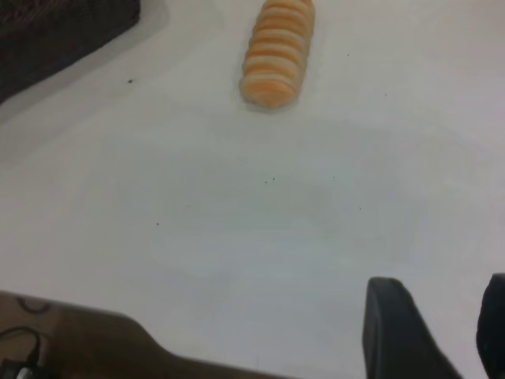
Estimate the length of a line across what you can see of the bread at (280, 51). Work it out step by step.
Physical size ≈ 6.1 cm
Edges: (250, 45), (307, 57)
Size in the image = sqrt((307 - 250)^2 + (57 - 45)^2) = 58 px
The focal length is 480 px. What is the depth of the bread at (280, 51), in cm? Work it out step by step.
Depth = focal length * physical size / size in the image = 480 * 6.1 / 58 = 50.5 cm
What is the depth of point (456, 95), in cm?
51.5
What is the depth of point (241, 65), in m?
0.537
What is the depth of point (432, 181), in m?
0.471
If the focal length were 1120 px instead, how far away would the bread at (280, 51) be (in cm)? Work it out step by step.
Depth = focal length * physical size / size in the image = 1120 * 6.1 / 58 = 117.8 cm
